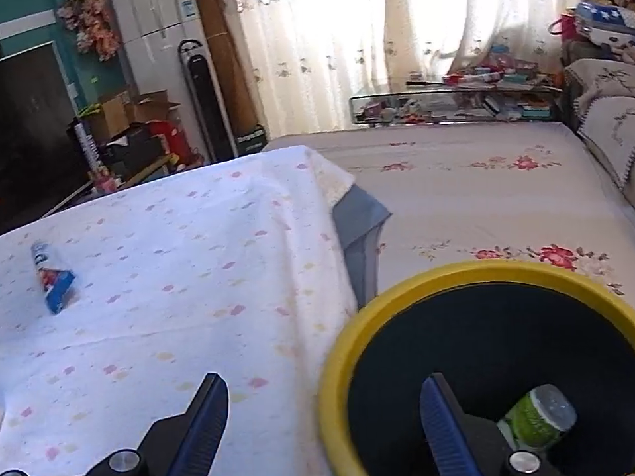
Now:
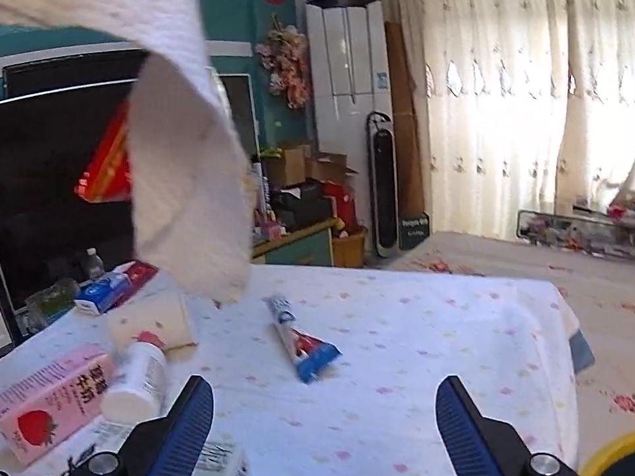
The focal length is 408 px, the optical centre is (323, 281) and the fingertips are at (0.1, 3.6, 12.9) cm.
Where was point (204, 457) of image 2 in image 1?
out of view
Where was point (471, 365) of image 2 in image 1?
[200, 249]
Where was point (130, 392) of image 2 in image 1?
out of view
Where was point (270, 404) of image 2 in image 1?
[26, 343]
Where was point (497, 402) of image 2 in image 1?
[216, 278]
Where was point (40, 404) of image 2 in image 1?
out of view
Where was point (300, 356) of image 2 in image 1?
[47, 291]
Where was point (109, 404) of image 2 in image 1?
out of view
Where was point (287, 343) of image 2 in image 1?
[40, 283]
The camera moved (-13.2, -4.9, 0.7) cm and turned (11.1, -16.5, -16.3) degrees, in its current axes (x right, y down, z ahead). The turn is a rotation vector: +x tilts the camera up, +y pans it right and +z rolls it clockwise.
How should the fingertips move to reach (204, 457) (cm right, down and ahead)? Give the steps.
In image 1: out of view, so can't triangulate
Depth by eye ≈ 22.1 cm
Right of the camera ≈ -7.1 cm
Down from the camera ≈ 10.6 cm
Offset = (right, down, depth) − fingertips = (-7.1, 10.6, 22.1) − (0.1, 3.6, 12.9) = (-7.2, 7.0, 9.2) cm
Would the fingertips close on that exact spot? no
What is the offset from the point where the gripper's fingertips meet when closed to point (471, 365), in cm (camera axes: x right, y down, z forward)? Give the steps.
In image 1: (200, 249)
Lens distortion: too large to triangulate
Depth by eye ≈ 33.4 cm
Right of the camera ≈ 12.9 cm
Down from the camera ≈ 7.3 cm
Offset = (right, down, depth) − fingertips = (12.9, 7.3, 33.4) − (0.1, 3.6, 12.9) = (12.8, 3.7, 20.5) cm
Would the fingertips close on that exact spot? no
